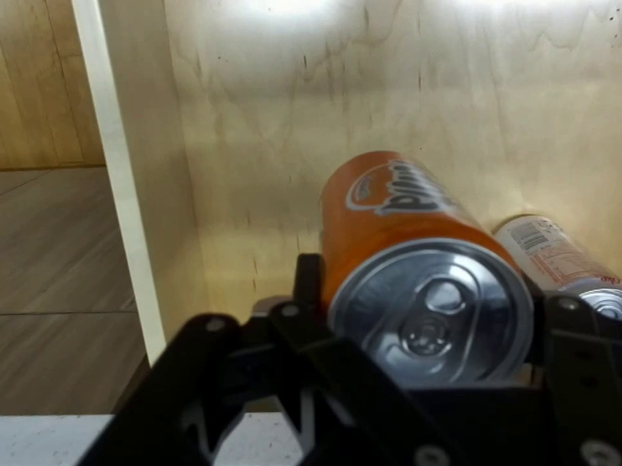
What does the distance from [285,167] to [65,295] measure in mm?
285

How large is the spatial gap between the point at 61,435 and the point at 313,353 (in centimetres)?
22.7

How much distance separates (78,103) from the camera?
3.343 ft

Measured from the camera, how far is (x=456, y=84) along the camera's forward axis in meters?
0.305

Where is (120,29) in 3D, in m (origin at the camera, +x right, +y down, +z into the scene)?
(-0.095, -0.102, 0.236)

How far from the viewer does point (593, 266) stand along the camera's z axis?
26.1 cm

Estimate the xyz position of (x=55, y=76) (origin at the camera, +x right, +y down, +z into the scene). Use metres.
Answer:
(-0.541, -0.333, 1.001)

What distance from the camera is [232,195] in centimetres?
34.2

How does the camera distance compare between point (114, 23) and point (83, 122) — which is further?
point (83, 122)

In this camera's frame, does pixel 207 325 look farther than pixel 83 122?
No

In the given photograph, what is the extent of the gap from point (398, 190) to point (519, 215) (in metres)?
0.216

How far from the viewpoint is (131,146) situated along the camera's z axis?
0.244 meters

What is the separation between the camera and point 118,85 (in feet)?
0.762

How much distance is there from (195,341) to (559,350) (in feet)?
0.254

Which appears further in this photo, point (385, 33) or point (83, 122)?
point (83, 122)

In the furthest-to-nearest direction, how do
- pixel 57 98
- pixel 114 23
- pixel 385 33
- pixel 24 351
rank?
pixel 57 98
pixel 24 351
pixel 385 33
pixel 114 23

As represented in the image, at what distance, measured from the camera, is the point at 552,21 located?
0.943ft

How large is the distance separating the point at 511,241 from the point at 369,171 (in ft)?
0.570

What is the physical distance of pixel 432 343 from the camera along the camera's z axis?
133 millimetres

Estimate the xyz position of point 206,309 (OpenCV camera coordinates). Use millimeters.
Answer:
(-81, 59, 366)

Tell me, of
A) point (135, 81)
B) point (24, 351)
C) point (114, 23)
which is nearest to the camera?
point (114, 23)

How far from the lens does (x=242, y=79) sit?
31.1cm

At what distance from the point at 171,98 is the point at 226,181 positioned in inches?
2.64
